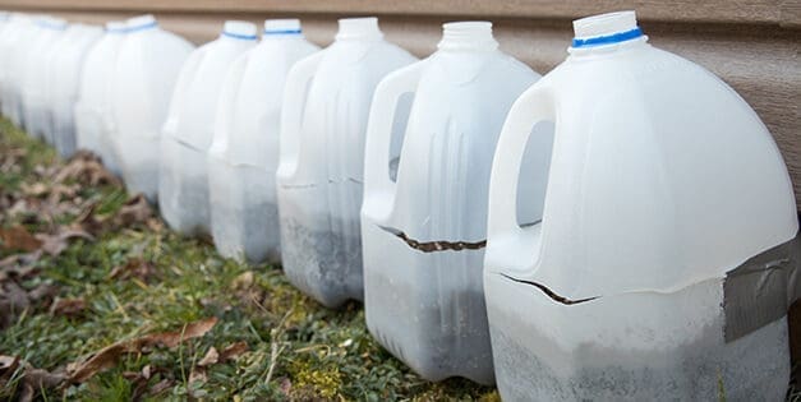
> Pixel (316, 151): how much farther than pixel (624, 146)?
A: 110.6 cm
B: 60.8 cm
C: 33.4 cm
C
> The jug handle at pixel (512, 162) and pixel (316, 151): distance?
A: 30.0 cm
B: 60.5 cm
A
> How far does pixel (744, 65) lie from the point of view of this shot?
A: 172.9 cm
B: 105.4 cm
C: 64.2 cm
B
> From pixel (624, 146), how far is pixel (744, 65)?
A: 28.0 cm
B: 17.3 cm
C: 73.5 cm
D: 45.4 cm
B
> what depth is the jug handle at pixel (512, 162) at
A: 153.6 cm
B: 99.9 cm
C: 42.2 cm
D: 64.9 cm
B
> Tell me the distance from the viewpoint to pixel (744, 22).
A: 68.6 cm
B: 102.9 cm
B
